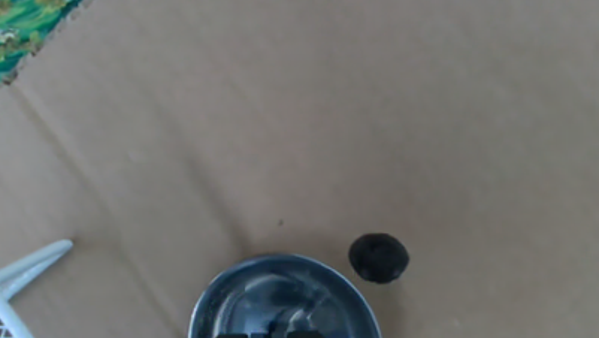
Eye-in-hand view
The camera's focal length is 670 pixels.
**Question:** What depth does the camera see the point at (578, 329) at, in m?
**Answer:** 0.26

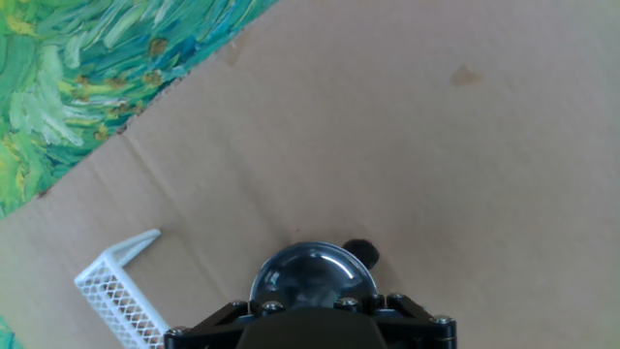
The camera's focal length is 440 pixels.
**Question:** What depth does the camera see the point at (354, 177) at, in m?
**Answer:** 0.27

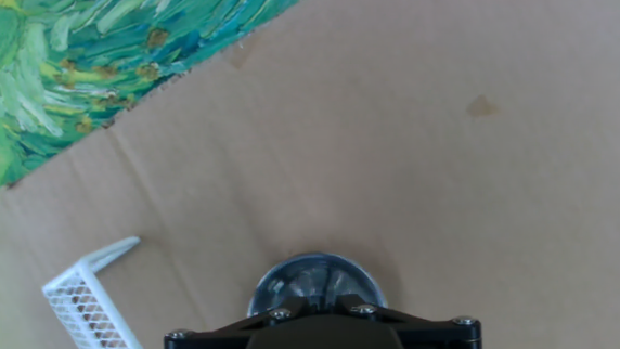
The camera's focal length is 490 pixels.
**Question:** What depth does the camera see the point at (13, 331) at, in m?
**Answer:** 0.31

